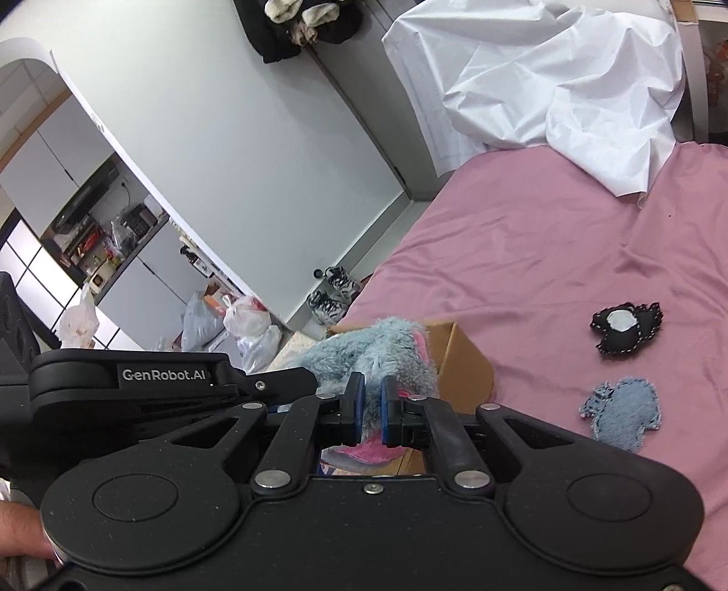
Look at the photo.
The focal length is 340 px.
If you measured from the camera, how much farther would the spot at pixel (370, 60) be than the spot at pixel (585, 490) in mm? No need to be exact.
1092 mm.
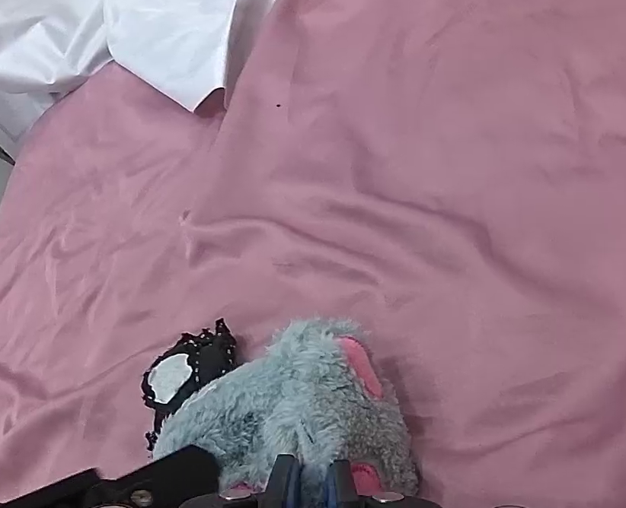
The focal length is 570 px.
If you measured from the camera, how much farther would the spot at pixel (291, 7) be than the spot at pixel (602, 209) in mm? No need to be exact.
180 mm.
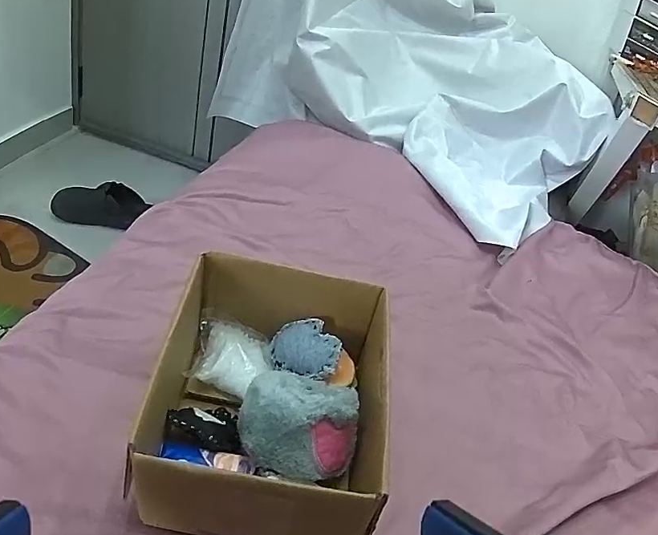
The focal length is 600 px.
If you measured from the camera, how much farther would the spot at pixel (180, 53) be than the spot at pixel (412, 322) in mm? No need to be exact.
913 mm.
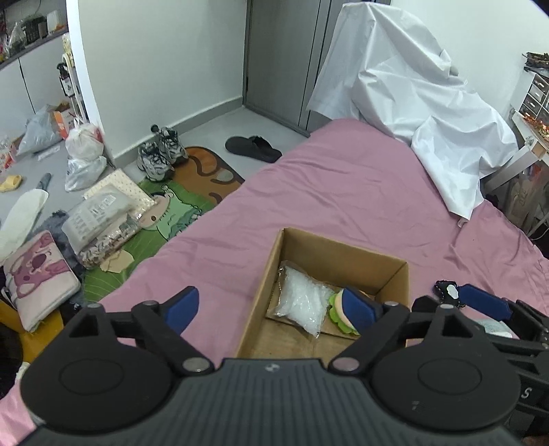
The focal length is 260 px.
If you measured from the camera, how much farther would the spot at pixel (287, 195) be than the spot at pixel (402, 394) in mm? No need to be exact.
386 mm.
